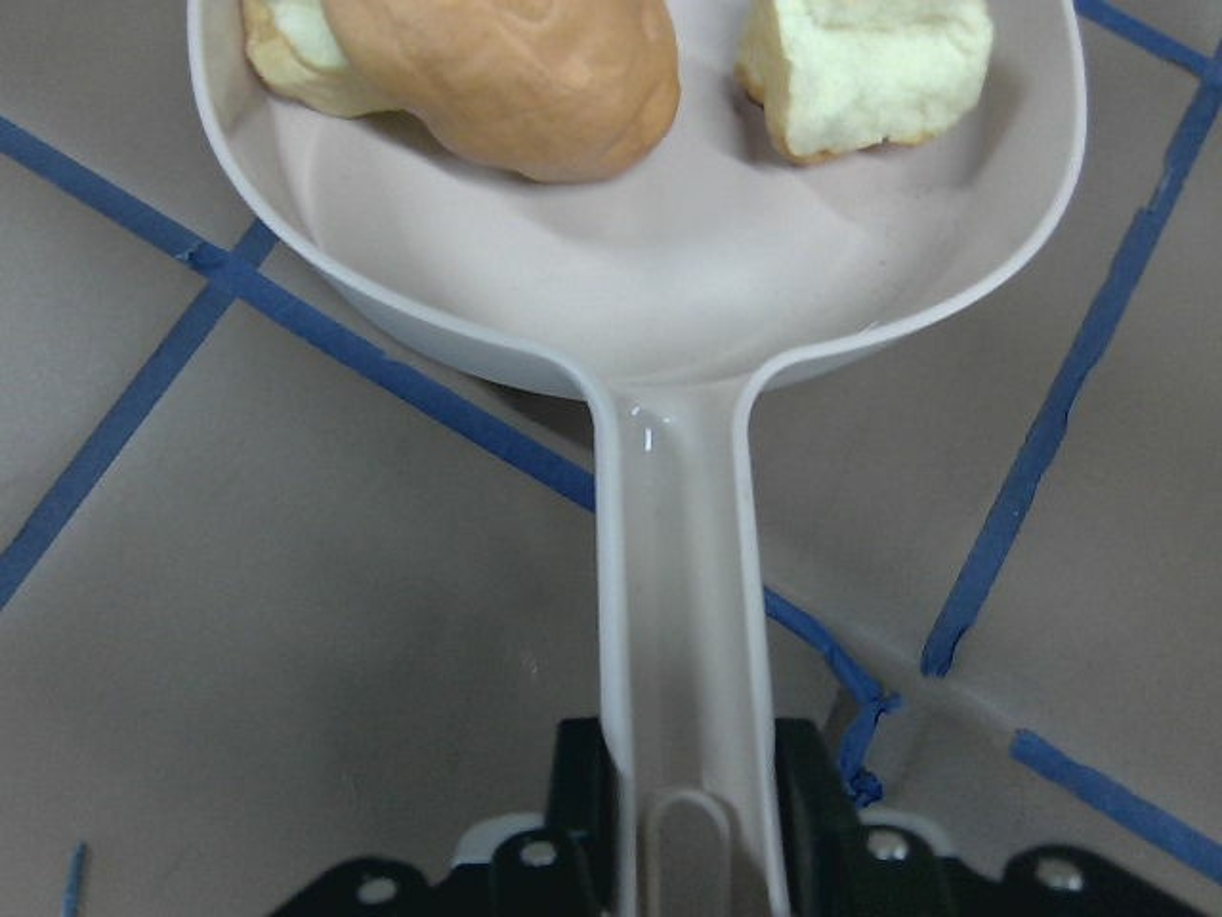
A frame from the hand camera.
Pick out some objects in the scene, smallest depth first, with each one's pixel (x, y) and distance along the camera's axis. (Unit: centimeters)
1. pale bread piece: [291, 44]; 21.3 cm
2. pale bread piece: [831, 79]; 22.3 cm
3. blue tape: [1156, 826]; 25.0 cm
4. blue tape: [56, 509]; 25.1 cm
5. blue tape: [873, 702]; 25.2 cm
6. blue tape: [434, 400]; 26.4 cm
7. blue tape: [48, 163]; 27.3 cm
8. blue tape: [1047, 434]; 27.5 cm

